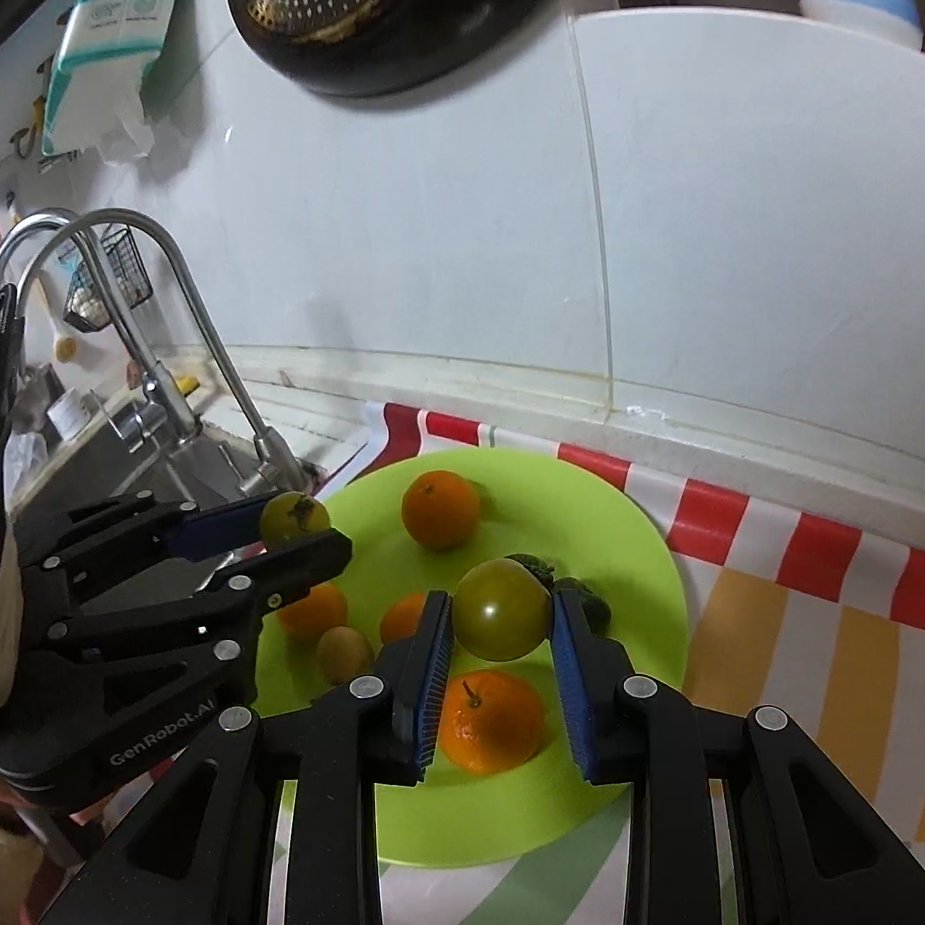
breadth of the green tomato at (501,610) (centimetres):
2.7
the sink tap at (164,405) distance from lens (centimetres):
40.7
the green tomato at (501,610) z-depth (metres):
0.107
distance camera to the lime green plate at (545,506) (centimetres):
22.9
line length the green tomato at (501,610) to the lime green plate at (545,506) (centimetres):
12.6
